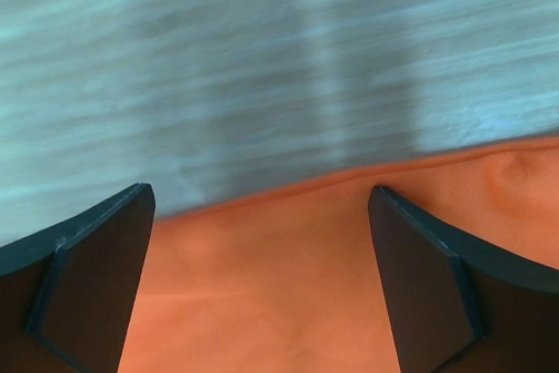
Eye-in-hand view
The gap from the gripper tips to the orange cloth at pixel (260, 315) is around 0.053 metres.
